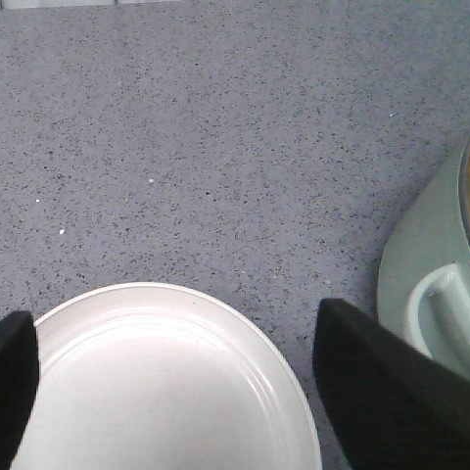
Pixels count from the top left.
How far do the fingertips need to slide left or right to match up with the pot at (438, 271)?
[1] left by 12.0 cm [2] right by 12.0 cm
2
I need the approach-axis distance from the fingertips to the pot at (438, 271).
[1] 9.1 cm [2] 18.4 cm
1
Teleop check — nudging the hand 6.1 cm forward, would it still be short of the white plate?
[1] Yes [2] No
1
To get my fingers lined up with the white plate, which way and how far do I move sideways?
Left by 0.4 cm
